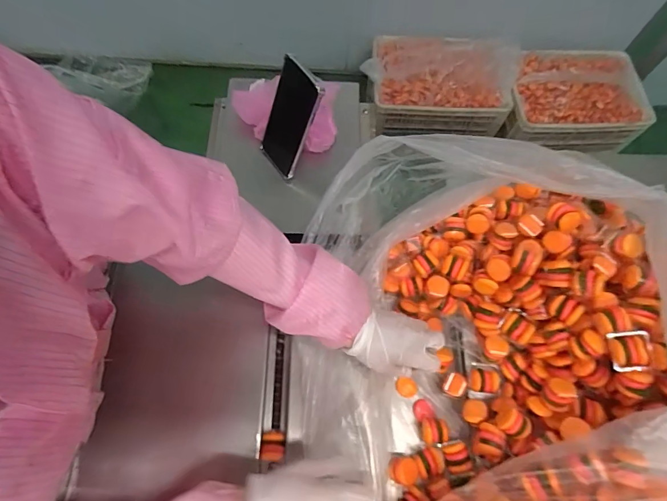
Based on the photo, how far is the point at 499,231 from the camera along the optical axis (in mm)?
521

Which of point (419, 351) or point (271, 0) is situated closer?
point (419, 351)

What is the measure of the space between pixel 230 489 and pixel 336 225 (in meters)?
0.357

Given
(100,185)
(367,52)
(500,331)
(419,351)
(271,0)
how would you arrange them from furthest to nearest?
(367,52)
(271,0)
(500,331)
(419,351)
(100,185)

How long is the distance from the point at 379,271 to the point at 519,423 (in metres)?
0.234

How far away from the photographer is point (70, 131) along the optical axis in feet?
0.829

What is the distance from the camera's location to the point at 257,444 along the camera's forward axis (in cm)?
51.5

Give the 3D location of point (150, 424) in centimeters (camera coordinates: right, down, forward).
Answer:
(-23.8, 22.6, 52.7)

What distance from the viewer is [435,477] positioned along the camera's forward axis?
493mm

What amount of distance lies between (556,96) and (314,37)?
877 millimetres

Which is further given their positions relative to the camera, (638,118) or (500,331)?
(638,118)

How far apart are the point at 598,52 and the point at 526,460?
1595 mm

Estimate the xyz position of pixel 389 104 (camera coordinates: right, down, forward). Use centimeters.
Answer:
(19.7, -51.1, 141.6)

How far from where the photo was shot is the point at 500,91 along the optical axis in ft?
4.579

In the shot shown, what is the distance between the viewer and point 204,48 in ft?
5.306

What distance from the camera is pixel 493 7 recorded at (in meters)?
1.126

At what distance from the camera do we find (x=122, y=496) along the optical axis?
491 mm

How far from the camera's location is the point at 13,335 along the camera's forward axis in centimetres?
24.8

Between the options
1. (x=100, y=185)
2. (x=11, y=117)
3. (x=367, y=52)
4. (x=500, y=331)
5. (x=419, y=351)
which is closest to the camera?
(x=11, y=117)

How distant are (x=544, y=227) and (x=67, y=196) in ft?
1.649

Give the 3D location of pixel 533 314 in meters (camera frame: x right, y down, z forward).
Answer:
(0.256, 0.081, 0.517)

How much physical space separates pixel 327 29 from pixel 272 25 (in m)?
0.204
